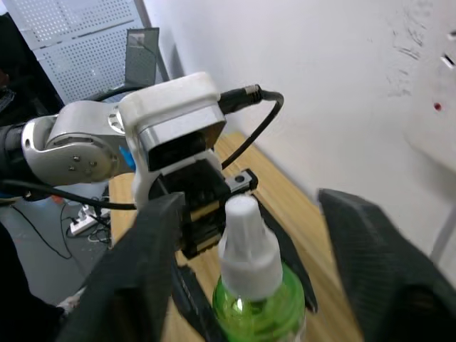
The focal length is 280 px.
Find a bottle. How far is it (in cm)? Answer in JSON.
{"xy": [258, 306], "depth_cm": 11.6}
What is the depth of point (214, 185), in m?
0.161
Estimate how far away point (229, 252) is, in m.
0.107
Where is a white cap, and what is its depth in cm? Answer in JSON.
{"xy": [249, 252], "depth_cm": 10.5}
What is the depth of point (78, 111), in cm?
22.6
